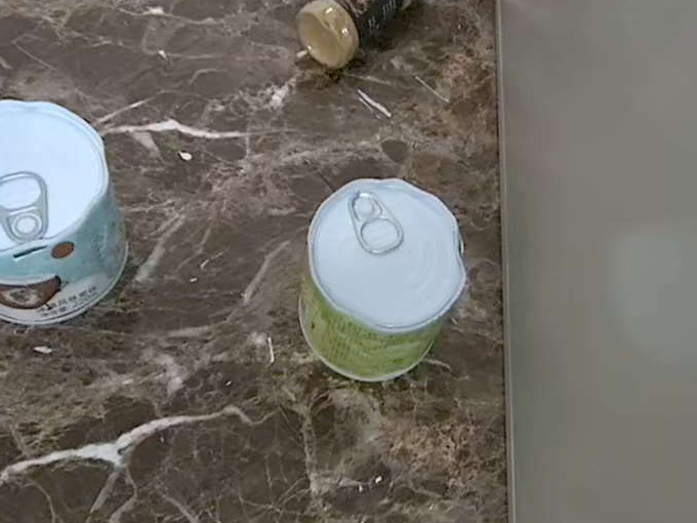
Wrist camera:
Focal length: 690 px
(1) Quick one: depth of the green can near (x=384, y=239)?
[A] 320 millimeters
[B] 86 millimeters
[C] 45 millimeters
[D] 166 millimeters
Solution: [A] 320 millimeters
(2) I'm about to grab the green can near (x=384, y=239). How wide is it?
[A] 73 millimeters
[B] 150 millimeters
[C] 17 millimeters
[D] 36 millimeters
Solution: [A] 73 millimeters
(3) how far the white-blue can near (x=15, y=205) from the green can near (x=384, y=239)
[A] 93 millimeters
[B] 156 millimeters
Solution: [B] 156 millimeters
(4) Estimate the camera's range to the white-blue can near (x=15, y=205).
[A] 136 millimeters
[B] 287 millimeters
[C] 64 millimeters
[D] 31 millimeters
Solution: [B] 287 millimeters
